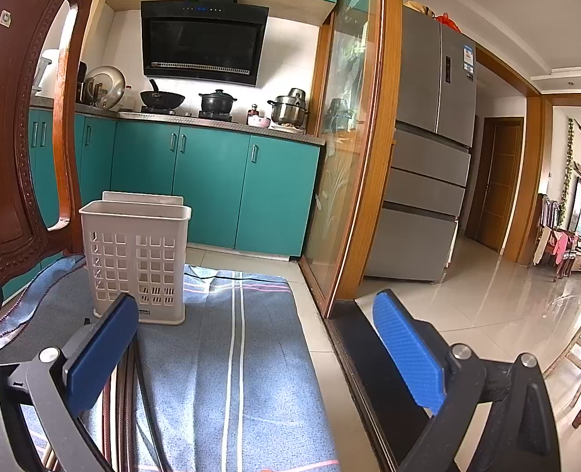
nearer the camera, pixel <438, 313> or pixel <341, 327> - pixel <341, 327>
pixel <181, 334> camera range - 0.337 m
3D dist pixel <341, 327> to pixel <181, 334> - 0.961 m
